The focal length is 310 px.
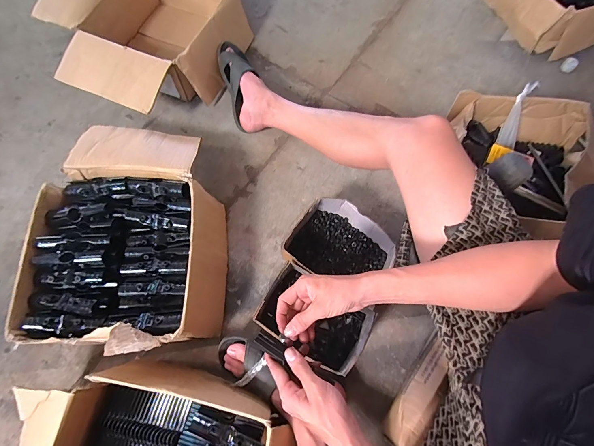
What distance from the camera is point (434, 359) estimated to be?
0.543 metres

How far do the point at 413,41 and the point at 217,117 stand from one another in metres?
0.650

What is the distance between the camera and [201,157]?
0.798 meters

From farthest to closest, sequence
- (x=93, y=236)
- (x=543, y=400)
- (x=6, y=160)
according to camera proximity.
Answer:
(x=6, y=160) → (x=93, y=236) → (x=543, y=400)

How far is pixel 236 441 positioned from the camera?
51.6cm

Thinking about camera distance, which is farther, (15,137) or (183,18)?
(183,18)

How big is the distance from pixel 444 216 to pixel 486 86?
64.0 centimetres

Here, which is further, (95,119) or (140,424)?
(95,119)

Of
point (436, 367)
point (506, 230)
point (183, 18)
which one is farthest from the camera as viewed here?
point (183, 18)

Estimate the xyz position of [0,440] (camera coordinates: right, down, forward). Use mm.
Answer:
(-557, 407, 585)

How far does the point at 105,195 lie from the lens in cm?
65.4

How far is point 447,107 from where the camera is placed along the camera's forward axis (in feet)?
2.854

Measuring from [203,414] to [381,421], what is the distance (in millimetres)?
334

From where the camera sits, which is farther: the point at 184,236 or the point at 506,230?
the point at 184,236

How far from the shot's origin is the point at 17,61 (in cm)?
90.1

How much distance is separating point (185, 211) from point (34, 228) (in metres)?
0.290

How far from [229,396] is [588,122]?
985mm

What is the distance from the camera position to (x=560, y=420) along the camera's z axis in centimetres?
28.4

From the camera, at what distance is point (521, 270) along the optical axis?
1.204ft

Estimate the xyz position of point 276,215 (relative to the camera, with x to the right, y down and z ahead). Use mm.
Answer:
(-48, -17, 747)

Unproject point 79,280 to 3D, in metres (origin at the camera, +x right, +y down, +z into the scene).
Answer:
(-0.412, 0.109, 0.590)

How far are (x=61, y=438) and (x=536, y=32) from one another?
1.427m

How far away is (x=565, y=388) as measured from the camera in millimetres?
295
